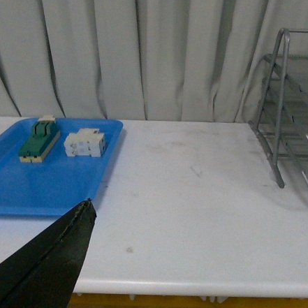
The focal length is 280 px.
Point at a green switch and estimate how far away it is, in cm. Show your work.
Pixel: (39, 140)
Endpoints: (29, 135), (50, 147)
Span in the image = √((50 - 29)² + (147 - 135)²) = 24 px
True span ≈ 5.2 cm
Depth = focal length · true span / span in the image = 280 · 5.2 / 24 = 60.7 cm
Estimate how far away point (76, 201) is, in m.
0.478
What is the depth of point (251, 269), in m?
0.375
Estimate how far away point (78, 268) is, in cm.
9.0
